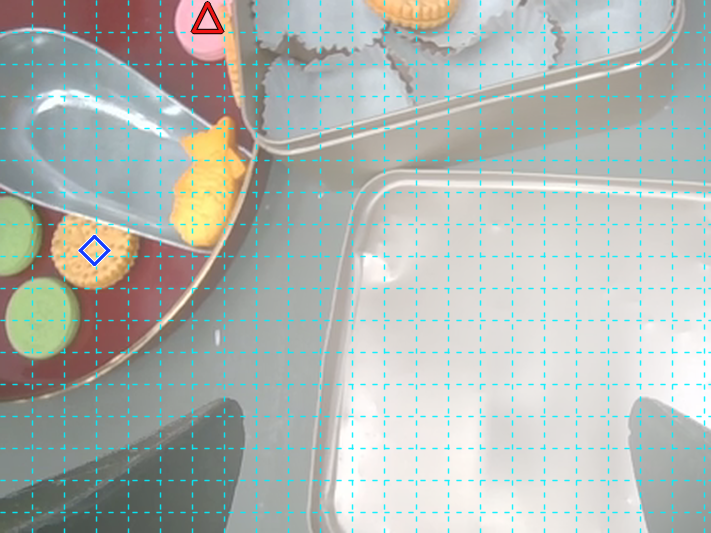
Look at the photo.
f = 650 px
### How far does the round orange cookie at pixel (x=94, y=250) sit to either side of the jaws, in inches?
Left: 7.3 inches

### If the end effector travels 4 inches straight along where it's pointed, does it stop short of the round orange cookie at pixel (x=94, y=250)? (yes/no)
Yes

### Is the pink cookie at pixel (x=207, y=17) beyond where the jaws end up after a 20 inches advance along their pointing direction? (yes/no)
No

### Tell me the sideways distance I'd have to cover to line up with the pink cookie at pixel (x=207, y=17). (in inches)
Left: 5.0 inches

